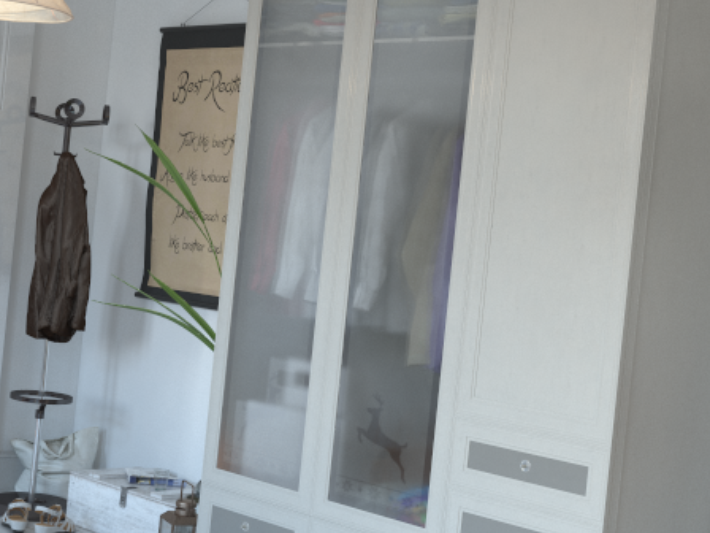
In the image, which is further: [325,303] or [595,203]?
[325,303]

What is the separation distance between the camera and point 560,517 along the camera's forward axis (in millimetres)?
3628

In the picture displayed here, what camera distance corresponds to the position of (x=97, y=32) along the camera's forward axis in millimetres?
6024

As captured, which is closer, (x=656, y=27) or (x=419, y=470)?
(x=656, y=27)

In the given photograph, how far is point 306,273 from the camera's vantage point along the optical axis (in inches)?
263

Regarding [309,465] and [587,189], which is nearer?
[587,189]

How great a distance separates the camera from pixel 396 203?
6350 mm

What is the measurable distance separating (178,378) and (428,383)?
1.39m

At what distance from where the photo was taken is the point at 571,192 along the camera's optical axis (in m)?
3.66

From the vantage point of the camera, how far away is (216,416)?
4465mm

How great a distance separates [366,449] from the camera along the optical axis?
6.28 meters

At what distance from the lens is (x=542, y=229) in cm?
371

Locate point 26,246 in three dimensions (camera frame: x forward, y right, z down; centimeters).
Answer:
(584, -139, -8)

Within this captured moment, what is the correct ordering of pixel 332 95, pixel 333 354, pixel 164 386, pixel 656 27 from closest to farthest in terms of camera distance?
1. pixel 656 27
2. pixel 333 354
3. pixel 164 386
4. pixel 332 95

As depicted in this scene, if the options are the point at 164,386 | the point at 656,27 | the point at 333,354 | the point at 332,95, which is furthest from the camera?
the point at 332,95

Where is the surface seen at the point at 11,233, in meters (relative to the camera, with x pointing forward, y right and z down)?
(5.68, -1.41, -0.13)

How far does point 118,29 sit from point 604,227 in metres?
3.11

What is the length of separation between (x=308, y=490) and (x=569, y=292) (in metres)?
1.05

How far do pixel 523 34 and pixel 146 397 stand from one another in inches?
106

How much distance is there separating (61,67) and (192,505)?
2.17 metres

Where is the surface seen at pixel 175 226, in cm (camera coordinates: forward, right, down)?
(570, -73, -16)

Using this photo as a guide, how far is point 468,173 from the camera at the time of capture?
387cm

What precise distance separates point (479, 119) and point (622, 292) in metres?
0.64
